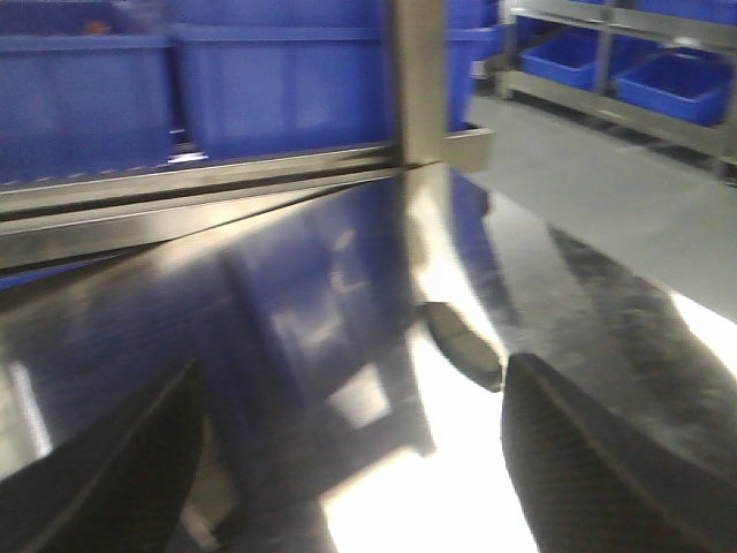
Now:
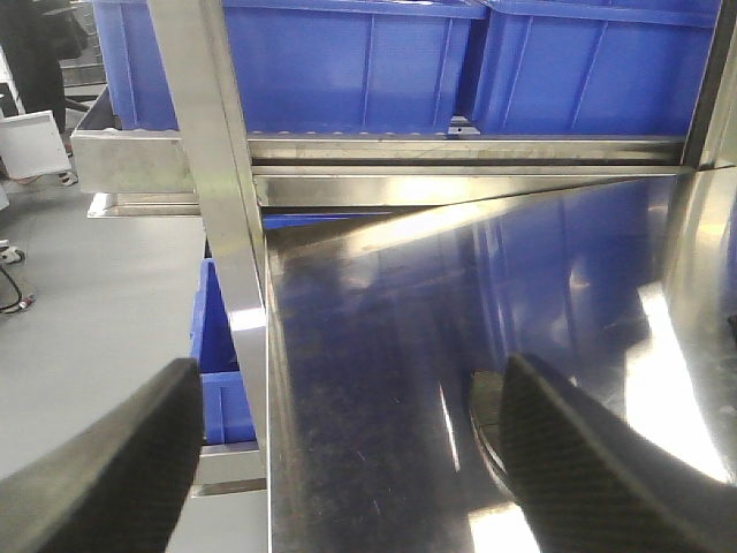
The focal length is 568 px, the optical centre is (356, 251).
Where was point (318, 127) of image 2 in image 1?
[23, 174]
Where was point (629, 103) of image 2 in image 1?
[340, 114]
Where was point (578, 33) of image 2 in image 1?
[269, 55]
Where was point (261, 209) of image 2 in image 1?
out of view
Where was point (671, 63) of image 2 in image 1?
[367, 75]
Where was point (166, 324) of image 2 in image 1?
out of view
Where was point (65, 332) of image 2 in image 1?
out of view
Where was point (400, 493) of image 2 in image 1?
out of view
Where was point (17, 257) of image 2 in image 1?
out of view
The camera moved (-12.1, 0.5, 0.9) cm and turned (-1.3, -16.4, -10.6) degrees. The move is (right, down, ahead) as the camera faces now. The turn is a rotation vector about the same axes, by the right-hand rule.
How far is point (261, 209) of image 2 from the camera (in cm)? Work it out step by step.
In image 1: out of view, so can't triangulate
Depth by eye ≈ 66.1 cm
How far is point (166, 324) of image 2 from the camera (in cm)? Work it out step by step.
In image 1: out of view, so can't triangulate
Depth by eye ≈ 187.9 cm
